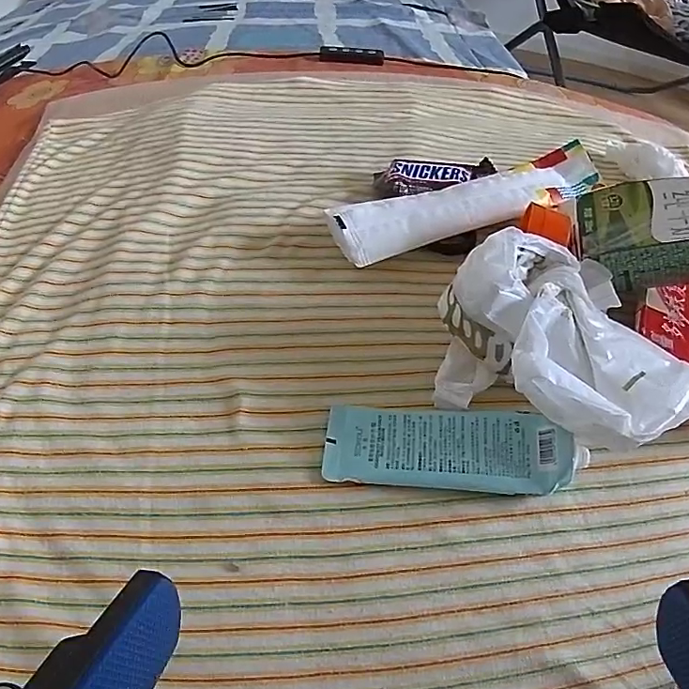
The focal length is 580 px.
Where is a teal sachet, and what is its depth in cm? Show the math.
Pixel: (443, 450)
Edges: (324, 443), (585, 457)
Apparent span = √((585 - 324)² + (457 - 443)²) = 261 px
Real span ≈ 10.6 cm
Depth = focal length · real span / apparent span = 580 · 10.6 / 261 = 23.6 cm
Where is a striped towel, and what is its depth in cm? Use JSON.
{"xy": [222, 406], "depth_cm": 23.3}
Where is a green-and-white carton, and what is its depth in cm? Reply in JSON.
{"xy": [674, 231], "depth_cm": 26.8}
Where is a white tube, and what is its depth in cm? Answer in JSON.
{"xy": [433, 219], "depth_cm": 30.1}
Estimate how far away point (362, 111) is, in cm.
40.6
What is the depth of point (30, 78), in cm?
45.4
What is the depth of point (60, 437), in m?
0.209
